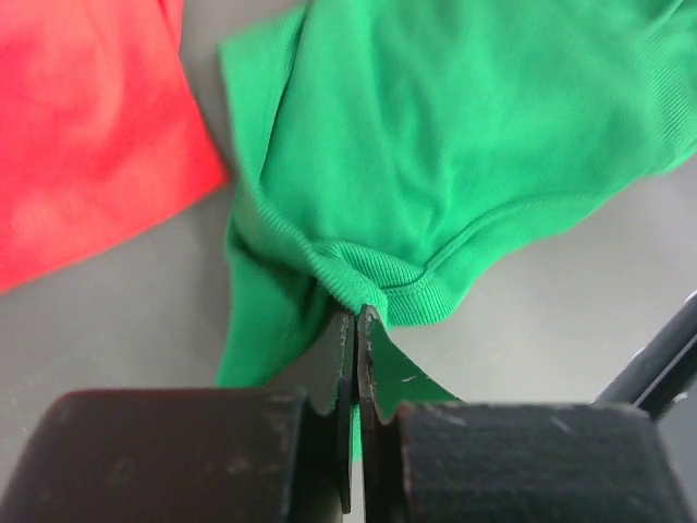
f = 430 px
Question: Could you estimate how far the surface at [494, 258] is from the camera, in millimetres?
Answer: 216 mm

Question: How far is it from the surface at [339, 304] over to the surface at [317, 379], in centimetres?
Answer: 7.5 cm

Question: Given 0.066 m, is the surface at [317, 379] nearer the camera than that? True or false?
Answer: false

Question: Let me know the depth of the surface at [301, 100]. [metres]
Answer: 0.163 m

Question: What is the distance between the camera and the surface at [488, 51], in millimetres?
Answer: 176 mm

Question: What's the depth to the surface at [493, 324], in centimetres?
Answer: 22.1 cm

